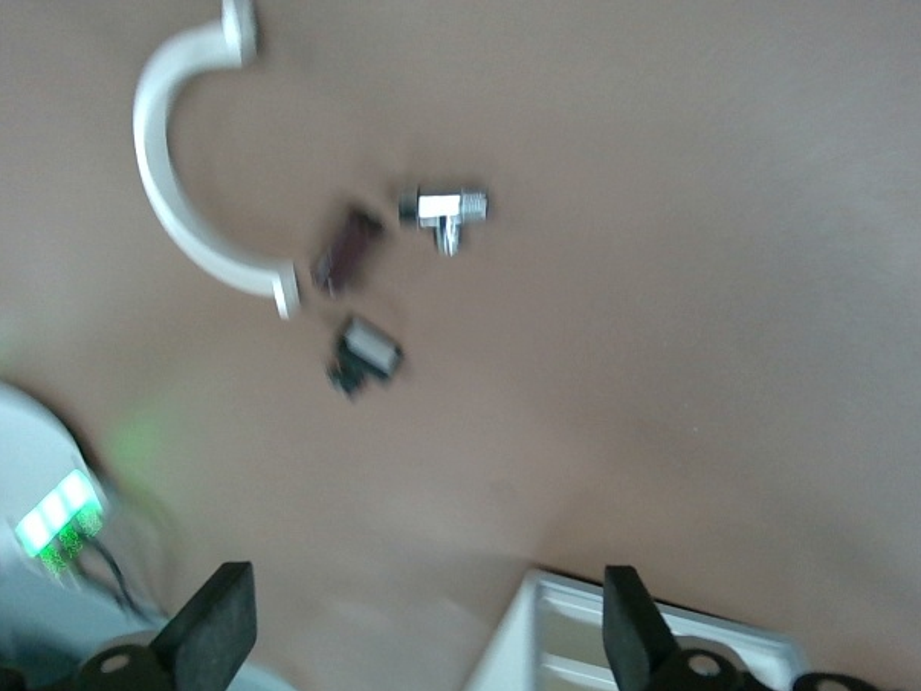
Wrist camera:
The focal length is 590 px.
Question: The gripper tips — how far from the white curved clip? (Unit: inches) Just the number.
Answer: 13.7

